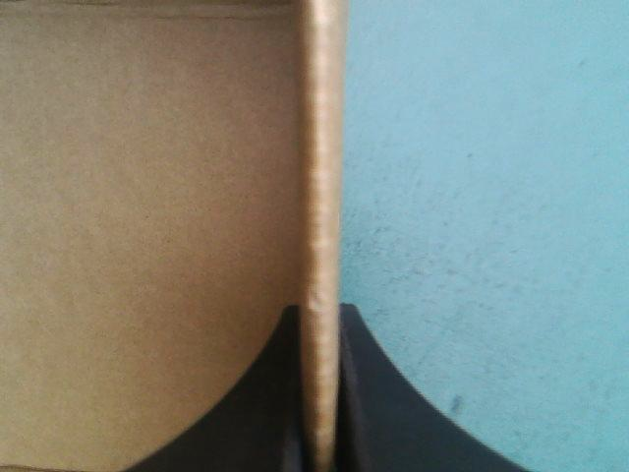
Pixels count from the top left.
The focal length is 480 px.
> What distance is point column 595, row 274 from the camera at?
291mm
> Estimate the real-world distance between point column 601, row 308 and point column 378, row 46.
204mm
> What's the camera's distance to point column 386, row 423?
71mm
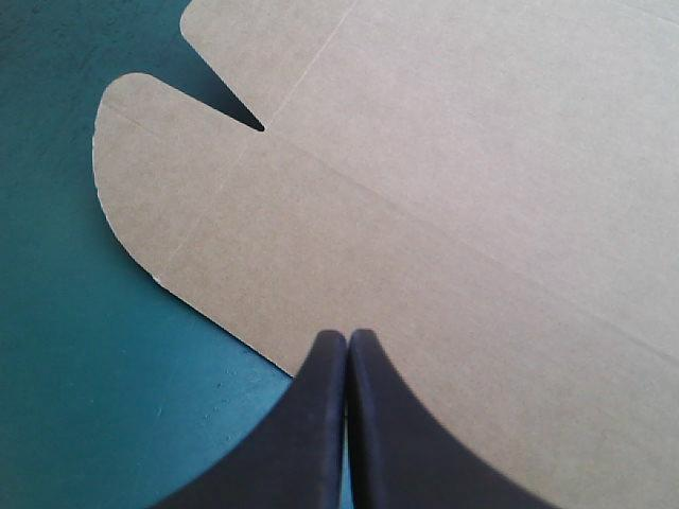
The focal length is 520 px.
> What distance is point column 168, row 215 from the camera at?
304mm
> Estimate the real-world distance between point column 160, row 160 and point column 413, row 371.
197mm
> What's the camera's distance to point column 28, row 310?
274mm
